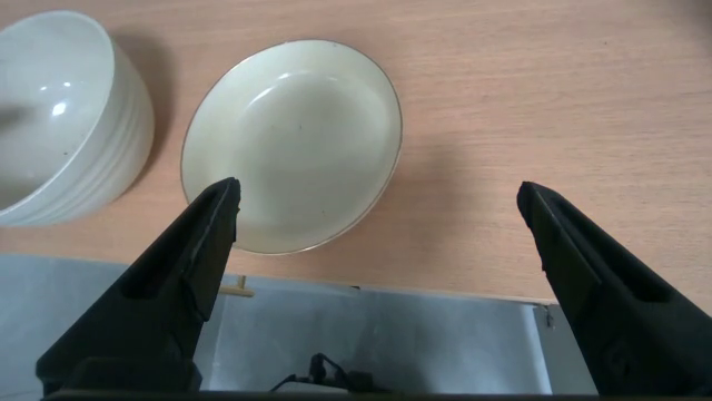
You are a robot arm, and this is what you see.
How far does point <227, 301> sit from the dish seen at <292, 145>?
92.1cm
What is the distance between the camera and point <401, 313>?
93.9cm
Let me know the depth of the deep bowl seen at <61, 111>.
28.2cm
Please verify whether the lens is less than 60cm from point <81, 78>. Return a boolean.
True
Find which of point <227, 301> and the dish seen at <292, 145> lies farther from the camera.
Point <227, 301>
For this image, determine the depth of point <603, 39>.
23.7cm
